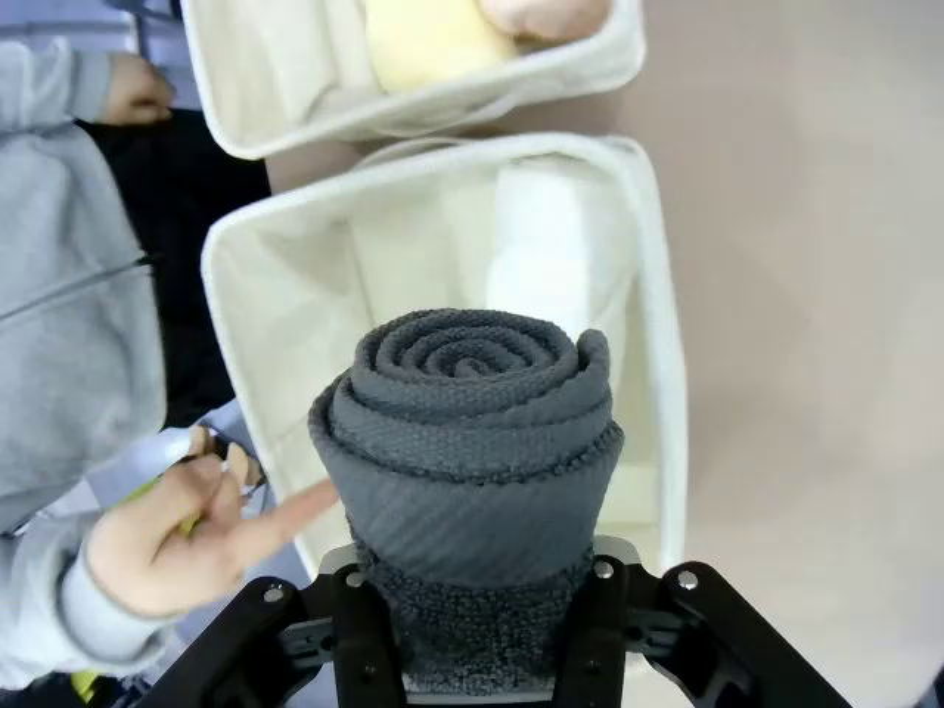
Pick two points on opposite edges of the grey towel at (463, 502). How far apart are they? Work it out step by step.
Real span ≈ 4.7 cm
Endpoints: (344, 502), (601, 502)
Apparent span = 601 - 344 = 257 px
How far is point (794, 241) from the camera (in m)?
0.274
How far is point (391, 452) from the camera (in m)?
0.086
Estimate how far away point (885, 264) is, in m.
0.255
